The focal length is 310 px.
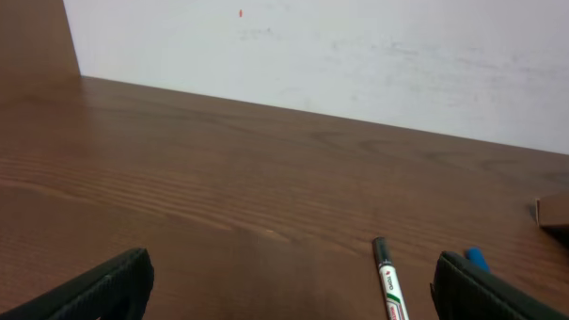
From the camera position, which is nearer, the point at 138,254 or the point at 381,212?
the point at 138,254

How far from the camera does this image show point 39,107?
548mm

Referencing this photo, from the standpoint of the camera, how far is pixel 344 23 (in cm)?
53.8

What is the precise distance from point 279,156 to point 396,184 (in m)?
0.178

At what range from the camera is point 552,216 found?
1.181 feet

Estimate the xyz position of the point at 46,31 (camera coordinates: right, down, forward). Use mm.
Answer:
(-475, -257, 612)

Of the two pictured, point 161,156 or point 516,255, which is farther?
point 161,156

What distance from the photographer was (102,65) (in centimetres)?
68.6

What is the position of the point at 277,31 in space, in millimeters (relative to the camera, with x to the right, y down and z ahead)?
(-12, -241, 571)

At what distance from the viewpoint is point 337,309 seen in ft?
0.865

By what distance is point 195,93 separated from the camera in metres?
0.671

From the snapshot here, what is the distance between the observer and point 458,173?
0.478 m

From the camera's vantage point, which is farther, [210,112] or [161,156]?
[210,112]

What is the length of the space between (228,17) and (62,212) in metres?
0.430

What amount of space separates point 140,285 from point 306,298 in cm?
20.8

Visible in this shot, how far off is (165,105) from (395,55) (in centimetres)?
44.6

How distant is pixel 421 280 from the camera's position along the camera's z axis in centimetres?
29.8

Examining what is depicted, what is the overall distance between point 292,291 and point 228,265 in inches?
2.58

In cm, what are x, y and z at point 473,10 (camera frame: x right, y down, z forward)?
(30.9, -24.4, 48.7)

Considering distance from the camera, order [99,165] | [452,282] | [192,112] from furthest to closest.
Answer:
[192,112]
[99,165]
[452,282]

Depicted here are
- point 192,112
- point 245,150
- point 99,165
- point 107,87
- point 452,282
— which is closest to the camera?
point 452,282

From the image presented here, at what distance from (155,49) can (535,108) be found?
0.748 metres

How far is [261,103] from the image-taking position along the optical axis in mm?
650
